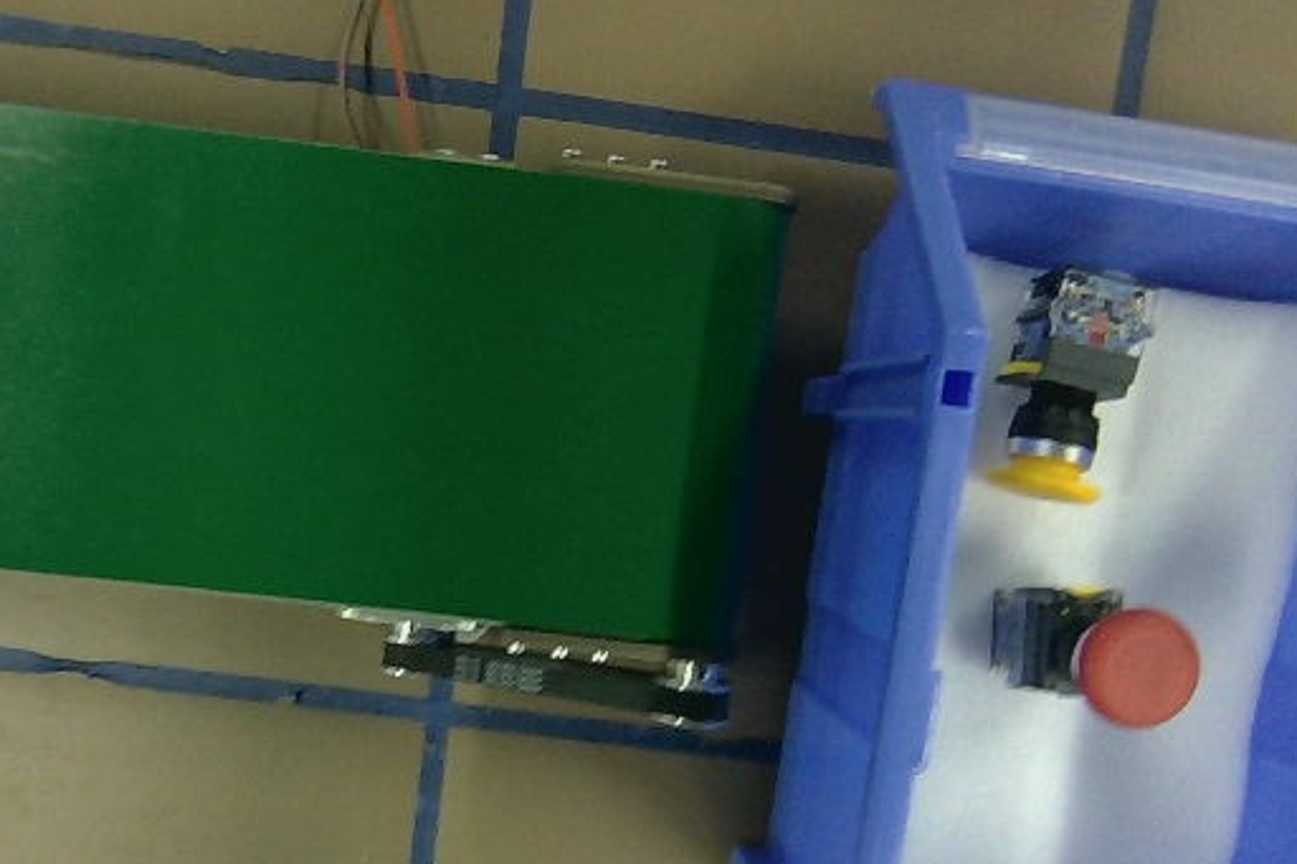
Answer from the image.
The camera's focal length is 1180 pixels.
[request] Would the red-capped button make it through a 0.02 metres-wide passage? Write 1 for yes and 0 for no.
[reply] 0
